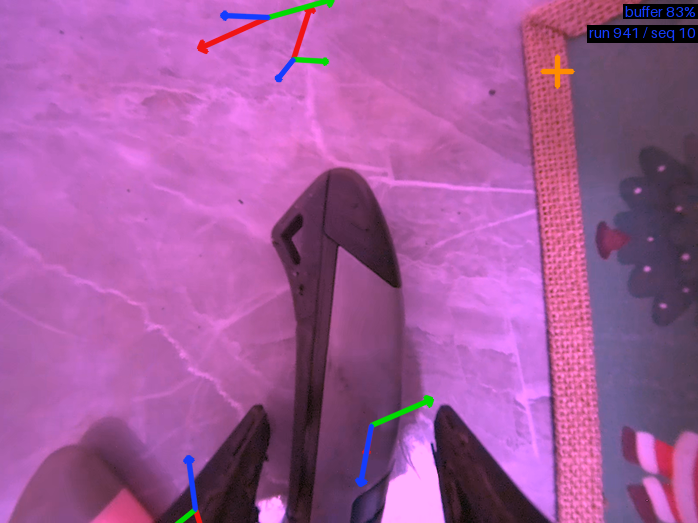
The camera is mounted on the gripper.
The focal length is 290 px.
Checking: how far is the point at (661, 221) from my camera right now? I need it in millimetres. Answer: It's about 102 millimetres away.
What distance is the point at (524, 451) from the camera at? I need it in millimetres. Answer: 113 millimetres or so.
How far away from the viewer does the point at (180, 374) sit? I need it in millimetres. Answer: Roughly 96 millimetres from the viewpoint.
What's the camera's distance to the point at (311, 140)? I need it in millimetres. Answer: Close to 105 millimetres.
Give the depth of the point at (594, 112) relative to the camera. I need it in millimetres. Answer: Looks like 114 millimetres.
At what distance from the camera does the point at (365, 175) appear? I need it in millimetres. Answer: Maybe 107 millimetres.
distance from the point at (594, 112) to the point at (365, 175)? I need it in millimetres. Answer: Roughly 94 millimetres in a straight line.
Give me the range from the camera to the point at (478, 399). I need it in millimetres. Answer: The camera is 111 millimetres from the point at (478, 399).
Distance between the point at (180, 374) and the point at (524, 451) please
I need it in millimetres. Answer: Around 128 millimetres.
